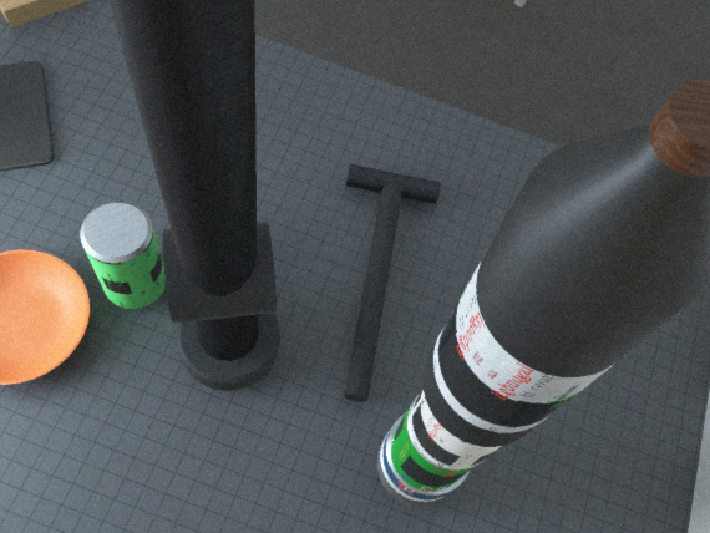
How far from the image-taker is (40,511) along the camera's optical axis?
74.9cm

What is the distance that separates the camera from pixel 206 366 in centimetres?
78.9

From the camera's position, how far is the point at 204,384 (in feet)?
2.647

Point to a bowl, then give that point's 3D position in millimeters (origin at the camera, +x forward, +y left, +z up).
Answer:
(11, 316), at (824, 355, -52)

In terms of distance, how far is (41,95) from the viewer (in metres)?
0.939

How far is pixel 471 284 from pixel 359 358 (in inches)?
16.52

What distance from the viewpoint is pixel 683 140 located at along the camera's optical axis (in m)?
0.257

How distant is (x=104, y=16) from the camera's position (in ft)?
3.311

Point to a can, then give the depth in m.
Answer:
(125, 254), 0.738 m

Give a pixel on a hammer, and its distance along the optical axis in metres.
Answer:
(379, 264), 0.868 metres

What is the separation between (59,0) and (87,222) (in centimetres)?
39.6

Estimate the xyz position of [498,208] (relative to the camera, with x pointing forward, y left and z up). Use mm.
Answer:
(946, -176, 71)

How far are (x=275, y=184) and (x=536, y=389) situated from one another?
0.581 meters

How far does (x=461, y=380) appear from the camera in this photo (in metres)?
0.452

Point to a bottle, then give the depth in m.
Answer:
(586, 267), 0.305 m

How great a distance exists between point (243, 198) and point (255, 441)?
0.376 meters

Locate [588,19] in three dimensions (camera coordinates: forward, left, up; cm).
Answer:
(214.1, -64.8, 68.6)

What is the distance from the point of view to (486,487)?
2.620 ft
